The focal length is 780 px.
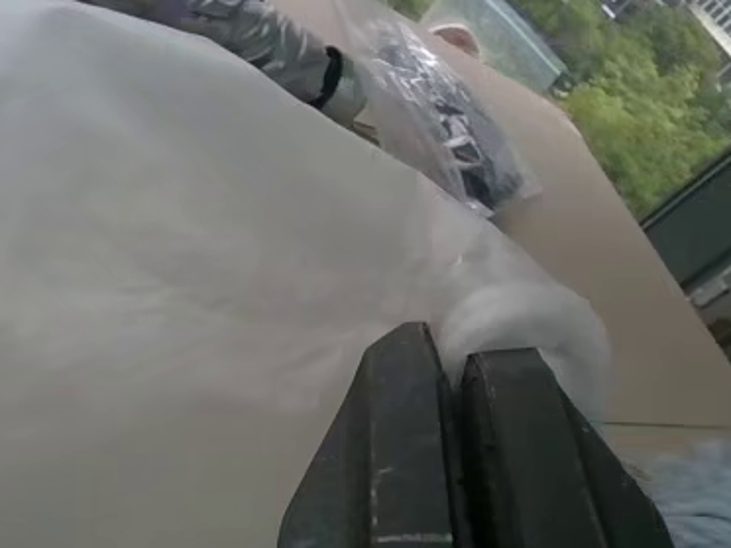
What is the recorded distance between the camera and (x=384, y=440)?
0.07 m

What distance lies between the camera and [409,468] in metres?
0.07

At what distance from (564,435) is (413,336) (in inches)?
0.93

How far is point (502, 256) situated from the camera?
113mm

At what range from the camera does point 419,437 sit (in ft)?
0.23

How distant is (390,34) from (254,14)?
224 millimetres

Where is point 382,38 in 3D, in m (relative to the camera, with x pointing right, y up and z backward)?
(0.011, 0.158, -0.522)

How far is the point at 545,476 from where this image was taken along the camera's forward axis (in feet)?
0.21

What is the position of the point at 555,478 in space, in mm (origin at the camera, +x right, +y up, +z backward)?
(16, -18, -65)

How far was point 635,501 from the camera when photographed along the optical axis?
0.220 ft

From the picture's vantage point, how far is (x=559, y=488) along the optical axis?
0.07 metres

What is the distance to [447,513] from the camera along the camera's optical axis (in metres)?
0.06

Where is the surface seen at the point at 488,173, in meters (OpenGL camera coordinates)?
(0.078, 0.064, -0.491)

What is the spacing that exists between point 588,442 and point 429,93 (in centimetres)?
46.0

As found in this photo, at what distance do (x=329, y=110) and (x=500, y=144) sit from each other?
190 mm

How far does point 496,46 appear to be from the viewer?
0.94 m
